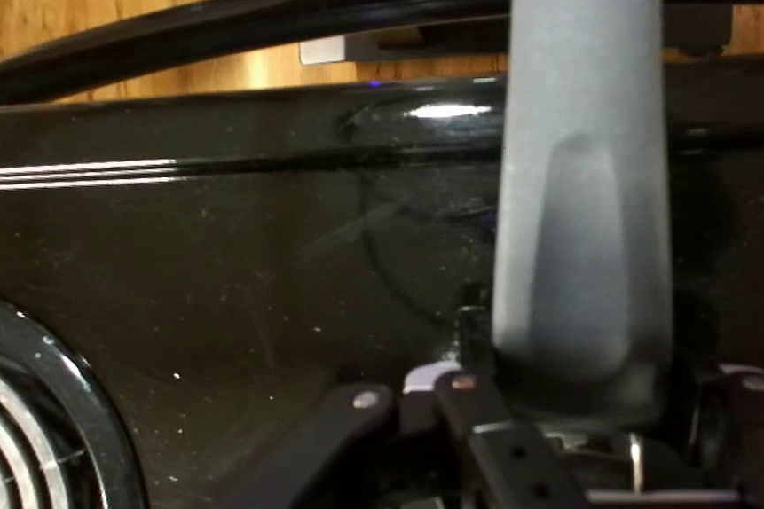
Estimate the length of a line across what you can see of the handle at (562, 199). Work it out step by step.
Real size: about 3.9 cm
Endpoints: (499, 199), (669, 199)
Apparent size = 669 - 499 = 170 px
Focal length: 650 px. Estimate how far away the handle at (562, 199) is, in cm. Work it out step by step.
Depth = focal length * real size / apparent size = 650 * 3.9 / 170 = 14.9 cm
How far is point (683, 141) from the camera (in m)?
0.204
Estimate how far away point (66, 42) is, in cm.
30.6
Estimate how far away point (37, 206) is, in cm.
23.8
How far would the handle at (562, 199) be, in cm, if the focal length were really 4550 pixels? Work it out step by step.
Depth = focal length * real size / apparent size = 4550 * 3.9 / 170 = 104.4 cm
